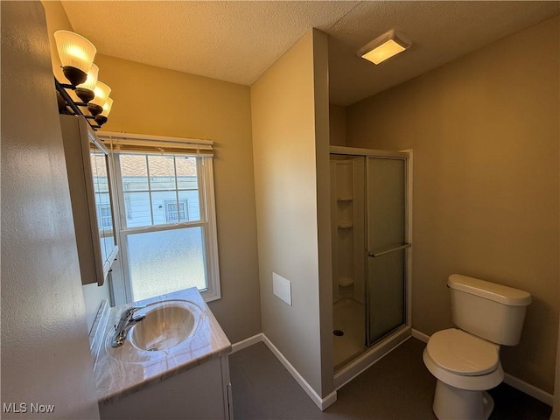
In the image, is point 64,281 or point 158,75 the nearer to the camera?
point 64,281

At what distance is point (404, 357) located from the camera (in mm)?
2053

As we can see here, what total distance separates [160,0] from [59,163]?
43.4 inches

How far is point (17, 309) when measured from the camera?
38cm

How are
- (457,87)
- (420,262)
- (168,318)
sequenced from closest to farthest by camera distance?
(168,318) < (457,87) < (420,262)

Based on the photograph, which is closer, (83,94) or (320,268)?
(83,94)

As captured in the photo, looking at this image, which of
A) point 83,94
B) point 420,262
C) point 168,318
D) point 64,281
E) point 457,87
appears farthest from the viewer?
point 420,262

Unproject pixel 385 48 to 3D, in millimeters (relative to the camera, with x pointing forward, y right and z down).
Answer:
(1558, 727, -1113)

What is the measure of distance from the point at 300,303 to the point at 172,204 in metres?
1.33

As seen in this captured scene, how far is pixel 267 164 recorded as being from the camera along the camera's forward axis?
2.02 metres

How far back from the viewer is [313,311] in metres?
1.63

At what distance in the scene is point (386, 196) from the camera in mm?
2170

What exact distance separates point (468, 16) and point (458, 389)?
228 centimetres

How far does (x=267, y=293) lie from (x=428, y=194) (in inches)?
70.5

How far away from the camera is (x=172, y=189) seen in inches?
74.9

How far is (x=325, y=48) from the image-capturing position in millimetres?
1479

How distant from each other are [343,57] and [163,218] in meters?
1.94

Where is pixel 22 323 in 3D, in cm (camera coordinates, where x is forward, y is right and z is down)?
(39, -44, 19)

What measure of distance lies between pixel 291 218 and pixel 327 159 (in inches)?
20.6

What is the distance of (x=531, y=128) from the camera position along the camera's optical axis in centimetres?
150

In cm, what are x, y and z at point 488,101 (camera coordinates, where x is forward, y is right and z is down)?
(167, 155, -81)

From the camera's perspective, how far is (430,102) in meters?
2.00

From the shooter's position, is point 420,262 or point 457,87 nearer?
point 457,87
